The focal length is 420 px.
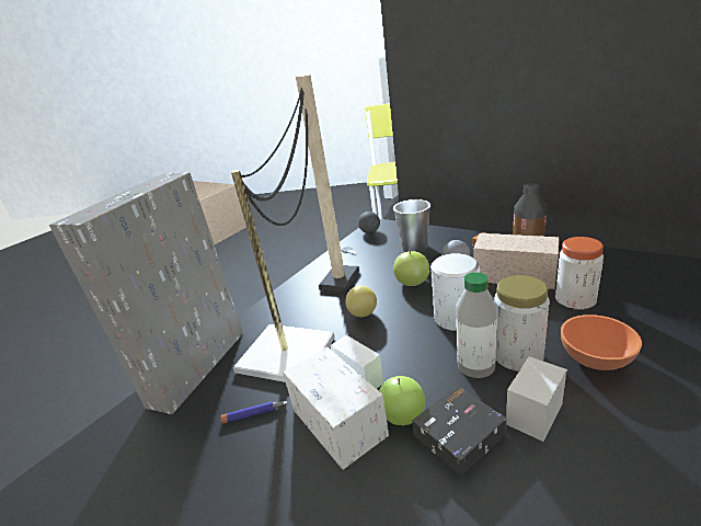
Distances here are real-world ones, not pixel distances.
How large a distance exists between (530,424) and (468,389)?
9.9 centimetres

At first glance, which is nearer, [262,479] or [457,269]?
[262,479]

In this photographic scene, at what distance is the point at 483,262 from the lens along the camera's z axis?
0.780 m

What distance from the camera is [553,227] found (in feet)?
3.500

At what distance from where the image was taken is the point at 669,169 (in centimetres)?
87.4

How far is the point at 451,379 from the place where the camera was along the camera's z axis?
0.594 m

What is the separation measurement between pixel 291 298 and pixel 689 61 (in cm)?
88.3

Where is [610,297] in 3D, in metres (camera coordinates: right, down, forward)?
(0.441, 0.059, 0.706)

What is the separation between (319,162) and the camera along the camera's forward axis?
2.470 feet

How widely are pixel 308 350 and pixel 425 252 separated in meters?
0.394

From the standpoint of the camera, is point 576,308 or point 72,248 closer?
point 72,248

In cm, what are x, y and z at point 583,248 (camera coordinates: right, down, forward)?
(36.3, -2.3, 64.8)

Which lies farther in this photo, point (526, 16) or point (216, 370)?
point (526, 16)

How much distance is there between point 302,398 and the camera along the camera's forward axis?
0.517m

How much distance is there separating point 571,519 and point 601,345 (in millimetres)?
278

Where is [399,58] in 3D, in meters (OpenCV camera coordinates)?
(0.128, -0.536, 1.091)

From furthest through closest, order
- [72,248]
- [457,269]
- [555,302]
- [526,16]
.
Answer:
[526,16], [555,302], [457,269], [72,248]

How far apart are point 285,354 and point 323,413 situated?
210 mm

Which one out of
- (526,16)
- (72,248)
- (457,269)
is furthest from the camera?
(526,16)

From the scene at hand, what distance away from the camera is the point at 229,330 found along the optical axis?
2.389 ft

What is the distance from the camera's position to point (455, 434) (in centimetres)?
48.0

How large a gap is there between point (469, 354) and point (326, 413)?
0.721 feet

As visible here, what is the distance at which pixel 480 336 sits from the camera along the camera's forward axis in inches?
21.85
